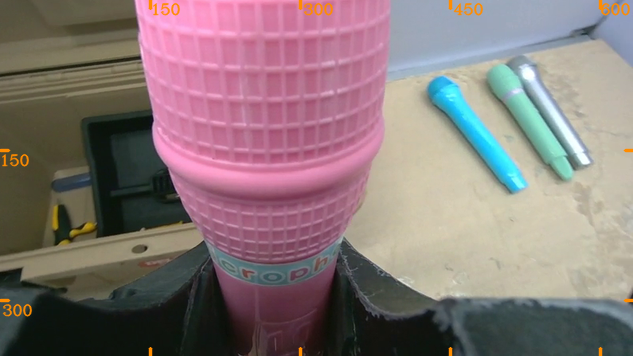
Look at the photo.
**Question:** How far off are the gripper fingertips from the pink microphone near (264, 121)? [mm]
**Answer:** about 94 mm

